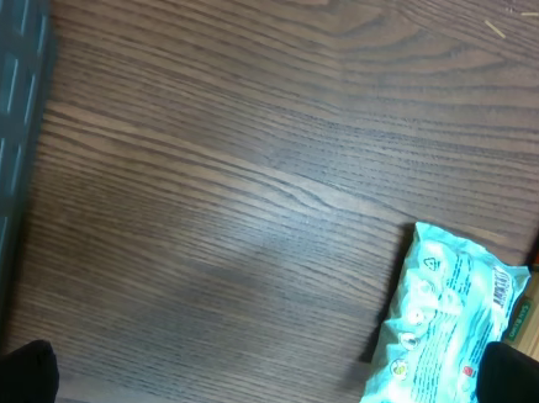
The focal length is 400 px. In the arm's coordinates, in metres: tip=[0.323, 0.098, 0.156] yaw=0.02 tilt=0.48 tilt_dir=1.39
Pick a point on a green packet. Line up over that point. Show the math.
Green packet: pixel (459, 289)
Going straight down, the gripper lands at: (233, 277)
Offset right in the picture ≈ 0.139 m
Offset up in the picture ≈ -0.004 m
Picture right, in the arm's axes = (cos(yaw), sin(yaw)) = (cos(0.02), sin(0.02)) = (1.000, 0.020)
Picture up, in the arm's axes = (-sin(yaw), cos(yaw)) = (-0.020, 1.000)
Move = offset right × picture right + offset up × picture up = 0.139 × (1.000, 0.020) + (-0.004) × (-0.020, 1.000) = (0.139, -0.001) m
Target = tip + move = (0.323, 0.098) + (0.139, -0.001) = (0.462, 0.097) m
Distance to move = √(0.139² + (-0.001)²) = 0.139 m
Lined up before moving (within 0.02 m)? 0.139 ≥ 0.02, so no
